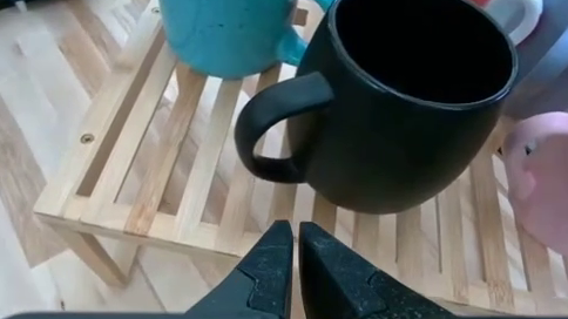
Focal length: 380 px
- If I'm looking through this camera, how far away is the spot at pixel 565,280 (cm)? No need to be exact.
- The camera is 24 cm from the spot at pixel 565,280.
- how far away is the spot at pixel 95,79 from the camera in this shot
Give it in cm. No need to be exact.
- Somewhere near 51 cm.
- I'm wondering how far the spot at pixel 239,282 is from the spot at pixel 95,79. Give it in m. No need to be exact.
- Around 0.53 m.
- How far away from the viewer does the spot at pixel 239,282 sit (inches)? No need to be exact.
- It's 3 in away.
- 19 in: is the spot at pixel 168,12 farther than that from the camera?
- No.
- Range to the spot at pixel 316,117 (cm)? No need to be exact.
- About 19 cm.
